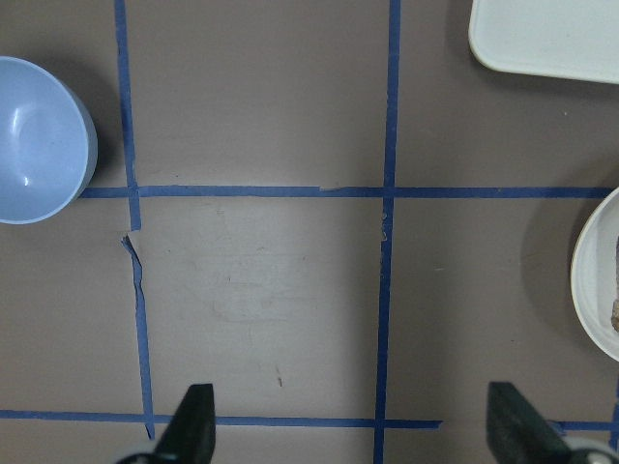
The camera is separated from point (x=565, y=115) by 16 in.
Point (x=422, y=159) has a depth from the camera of 16 in.
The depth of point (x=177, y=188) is 17 in.
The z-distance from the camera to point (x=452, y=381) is 18 in.
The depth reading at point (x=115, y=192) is 17 in.
